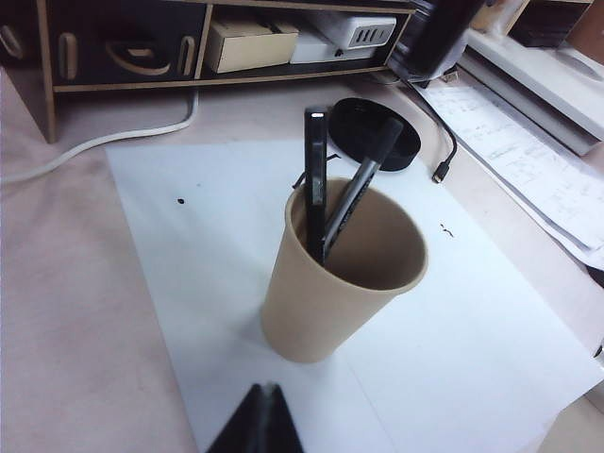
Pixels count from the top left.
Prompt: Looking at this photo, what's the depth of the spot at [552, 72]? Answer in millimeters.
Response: 665 mm

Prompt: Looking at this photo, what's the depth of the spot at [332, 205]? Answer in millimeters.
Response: 234 mm

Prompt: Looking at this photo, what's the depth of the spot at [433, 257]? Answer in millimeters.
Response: 363 mm

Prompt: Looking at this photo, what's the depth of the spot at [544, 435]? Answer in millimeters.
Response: 280 mm

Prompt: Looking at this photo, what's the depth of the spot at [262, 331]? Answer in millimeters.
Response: 260 mm

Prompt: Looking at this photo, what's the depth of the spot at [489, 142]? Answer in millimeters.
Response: 548 mm

